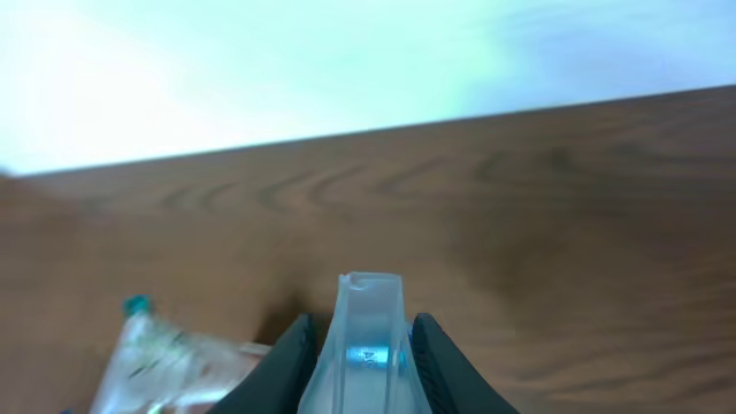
> am i right that pixel (467, 217) is further from camera than pixel (84, 268)
(a) Yes (b) No
b
> In terms of distance from the camera, by what margin does pixel (300, 230) exceed pixel (455, 252)?
(a) 159 mm (b) 89 mm (c) 49 mm
b
> Quick one: depth of pixel (143, 140)?
(a) 1246 mm (b) 677 mm (c) 200 mm (d) 367 mm
b
> What distance separates pixel (455, 252) from pixel (143, 140)?
(a) 588 mm (b) 1278 mm
a
> Checking: how far is pixel (587, 142) from pixel (84, 268)?
(a) 152 mm (b) 267 mm (c) 470 mm (d) 827 mm
d
> What distance separates pixel (587, 142) from the camera?
(a) 459 mm (b) 1769 mm (c) 901 mm
a
